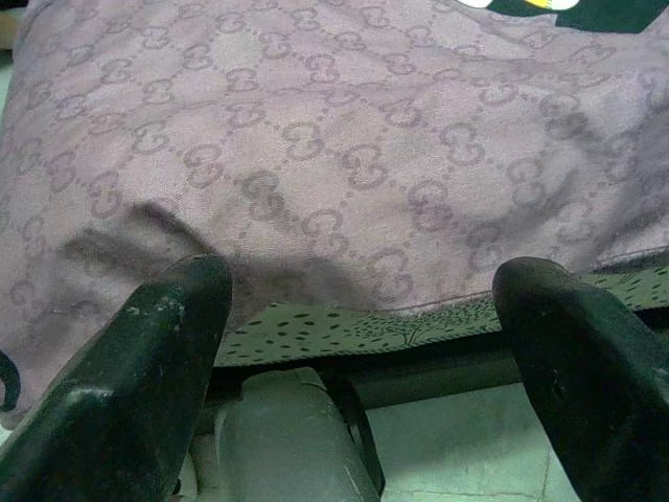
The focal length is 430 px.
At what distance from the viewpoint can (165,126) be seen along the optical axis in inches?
5.75

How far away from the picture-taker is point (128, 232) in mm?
131

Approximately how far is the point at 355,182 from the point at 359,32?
101 millimetres

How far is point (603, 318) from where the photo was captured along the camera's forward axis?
6.6cm

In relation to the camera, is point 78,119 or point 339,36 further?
point 339,36

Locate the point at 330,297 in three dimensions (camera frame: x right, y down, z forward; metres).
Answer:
(-0.002, 0.015, 0.138)

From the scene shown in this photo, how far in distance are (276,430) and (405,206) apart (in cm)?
14.7

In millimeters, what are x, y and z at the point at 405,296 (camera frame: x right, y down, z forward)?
(21, 15, 137)

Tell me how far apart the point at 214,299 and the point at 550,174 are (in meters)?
0.118

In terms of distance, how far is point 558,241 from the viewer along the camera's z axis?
15.1 cm

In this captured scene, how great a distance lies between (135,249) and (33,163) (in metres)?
0.060

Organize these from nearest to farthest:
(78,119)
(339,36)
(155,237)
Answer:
(155,237) → (78,119) → (339,36)

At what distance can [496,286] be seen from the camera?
0.348ft

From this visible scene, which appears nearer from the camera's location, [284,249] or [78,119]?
[284,249]

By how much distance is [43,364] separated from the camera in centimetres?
14.7

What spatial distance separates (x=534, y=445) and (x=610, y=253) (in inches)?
18.19

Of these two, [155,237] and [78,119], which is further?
[78,119]

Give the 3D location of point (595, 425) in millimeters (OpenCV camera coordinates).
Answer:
(39, 27, 65)

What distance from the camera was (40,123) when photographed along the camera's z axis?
0.547 ft

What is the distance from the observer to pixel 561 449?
0.075 metres

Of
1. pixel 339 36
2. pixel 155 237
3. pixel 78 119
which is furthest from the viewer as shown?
pixel 339 36

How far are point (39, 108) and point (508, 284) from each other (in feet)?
0.630

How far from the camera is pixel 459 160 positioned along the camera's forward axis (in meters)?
0.138
